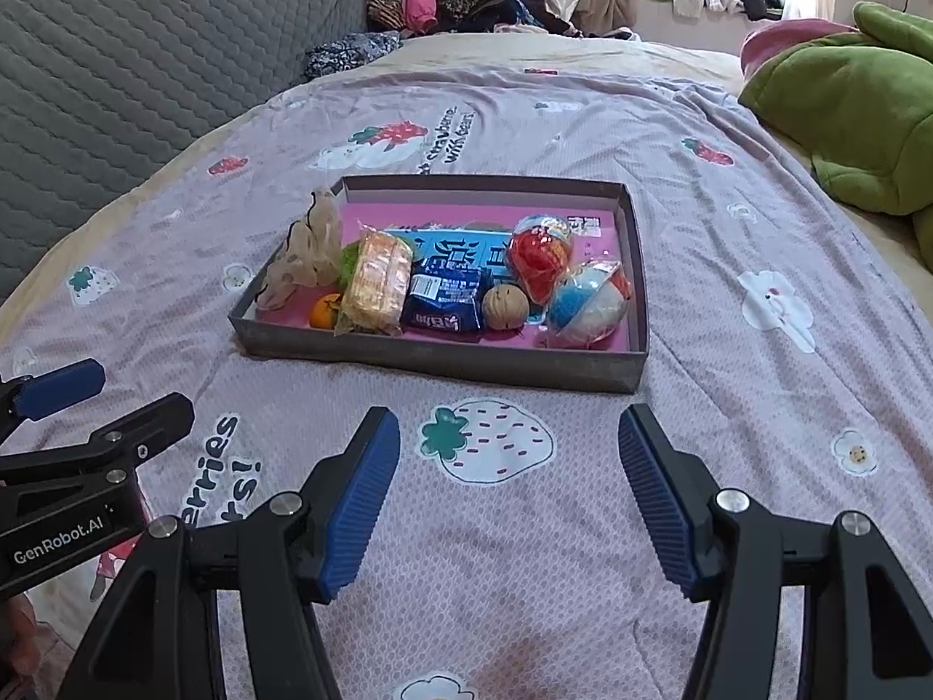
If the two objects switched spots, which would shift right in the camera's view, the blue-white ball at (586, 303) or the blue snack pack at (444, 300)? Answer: the blue snack pack
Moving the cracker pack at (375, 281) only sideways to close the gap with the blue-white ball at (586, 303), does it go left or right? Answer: right
